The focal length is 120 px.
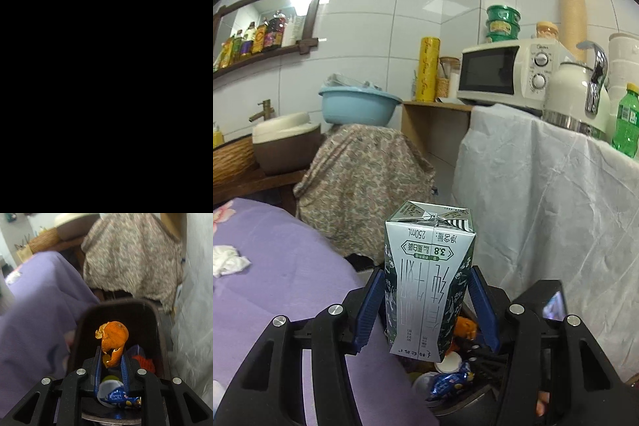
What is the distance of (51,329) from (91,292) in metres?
0.213

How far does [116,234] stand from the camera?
47.3 centimetres

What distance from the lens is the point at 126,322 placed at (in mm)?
372

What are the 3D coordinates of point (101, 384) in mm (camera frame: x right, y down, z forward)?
(-15, 193, 305)

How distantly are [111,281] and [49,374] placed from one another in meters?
0.646

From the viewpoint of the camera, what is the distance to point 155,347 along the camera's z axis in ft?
0.832

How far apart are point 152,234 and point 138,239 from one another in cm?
8.7

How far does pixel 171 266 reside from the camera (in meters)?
0.536

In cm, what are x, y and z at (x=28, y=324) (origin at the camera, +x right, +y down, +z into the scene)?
(-10.5, 0.7, 13.1)

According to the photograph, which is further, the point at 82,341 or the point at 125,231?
the point at 125,231

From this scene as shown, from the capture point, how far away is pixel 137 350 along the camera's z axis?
0.426 m

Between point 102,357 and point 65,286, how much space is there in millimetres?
196

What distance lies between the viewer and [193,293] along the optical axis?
29.8cm

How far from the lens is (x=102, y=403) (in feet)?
0.888

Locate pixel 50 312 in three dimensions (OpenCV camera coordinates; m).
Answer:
(-0.091, -0.011, 0.172)

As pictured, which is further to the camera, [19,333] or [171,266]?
[171,266]

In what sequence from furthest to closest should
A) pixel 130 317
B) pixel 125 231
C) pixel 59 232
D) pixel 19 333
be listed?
pixel 59 232
pixel 125 231
pixel 130 317
pixel 19 333

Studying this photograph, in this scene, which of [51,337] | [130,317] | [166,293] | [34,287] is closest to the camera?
[34,287]

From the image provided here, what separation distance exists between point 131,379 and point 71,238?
71.4 centimetres

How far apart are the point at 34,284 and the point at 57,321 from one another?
0.250ft

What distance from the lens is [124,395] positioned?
0.847 feet

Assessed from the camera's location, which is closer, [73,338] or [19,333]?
[19,333]

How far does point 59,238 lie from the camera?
0.627m
